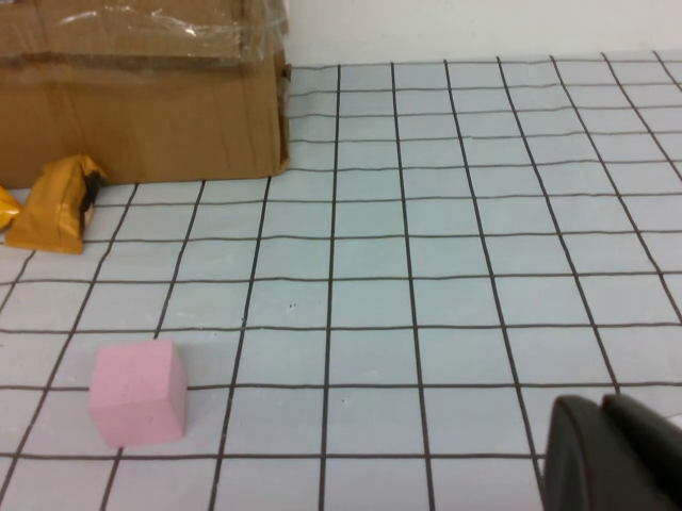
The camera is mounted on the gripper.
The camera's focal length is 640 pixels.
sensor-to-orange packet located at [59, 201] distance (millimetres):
418
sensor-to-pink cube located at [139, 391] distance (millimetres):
312
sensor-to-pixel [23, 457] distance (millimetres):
328
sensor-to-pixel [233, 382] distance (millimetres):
361
